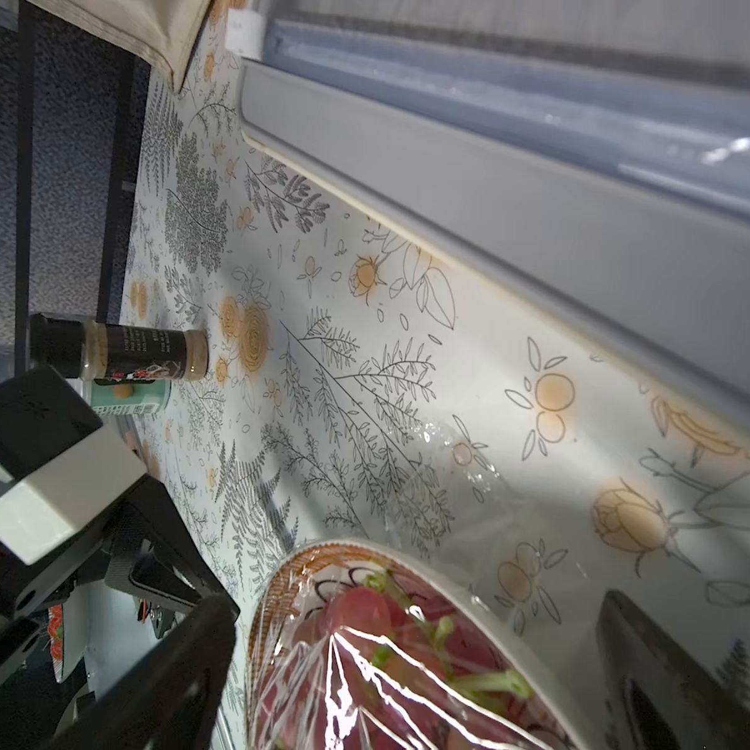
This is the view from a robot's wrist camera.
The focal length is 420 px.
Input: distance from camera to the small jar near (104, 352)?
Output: About 11.5 inches.
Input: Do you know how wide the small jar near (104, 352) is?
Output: Probably around 1.5 inches.
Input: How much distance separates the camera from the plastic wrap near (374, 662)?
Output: The camera is 4.9 inches from the plastic wrap near (374, 662).
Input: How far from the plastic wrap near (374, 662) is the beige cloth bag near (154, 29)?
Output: That's roughly 18.4 inches.
